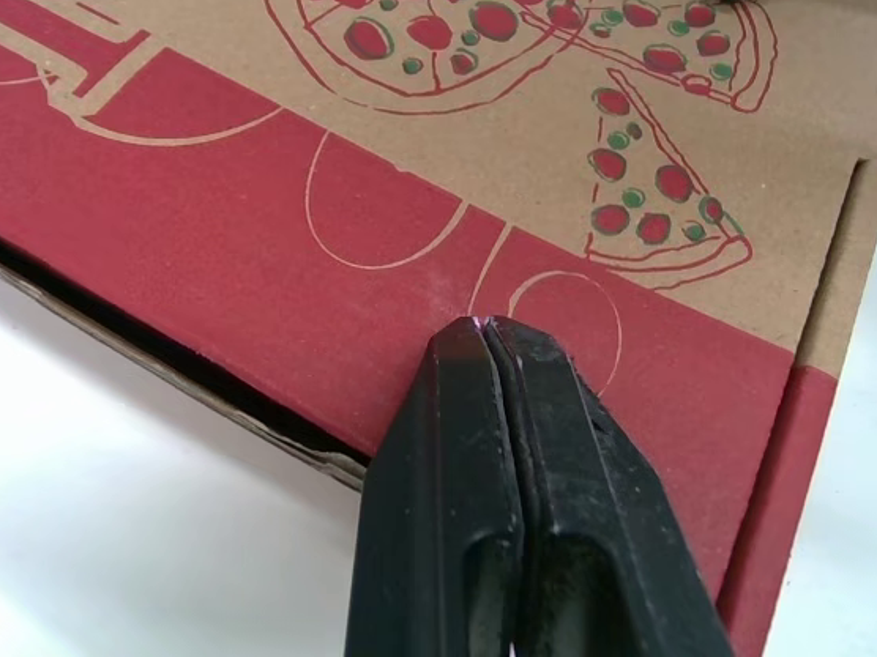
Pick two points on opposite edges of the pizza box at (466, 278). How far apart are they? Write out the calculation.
Actual size ≈ 16.6 cm
Opposite edges: (7, 278), (863, 278)
Size in pixels = 863 - 7 = 856 px
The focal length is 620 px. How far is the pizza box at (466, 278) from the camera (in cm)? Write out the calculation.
Distance = focal length × actual size / size in pixels = 620 × 16.6 / 856 = 12.0 cm
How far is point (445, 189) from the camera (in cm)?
11.6
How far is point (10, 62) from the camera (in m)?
0.123
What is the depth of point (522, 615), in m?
0.060
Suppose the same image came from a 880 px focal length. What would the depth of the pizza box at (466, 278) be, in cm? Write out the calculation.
Distance = focal length × actual size / size in pixels = 880 × 16.6 / 856 = 17.1 cm
